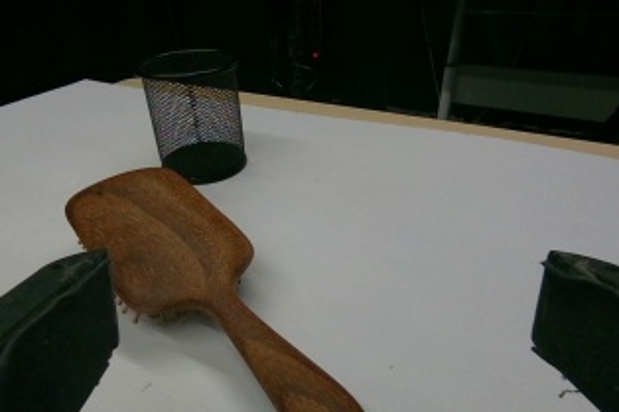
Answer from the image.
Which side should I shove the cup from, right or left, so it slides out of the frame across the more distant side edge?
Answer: left
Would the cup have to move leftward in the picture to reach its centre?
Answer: no
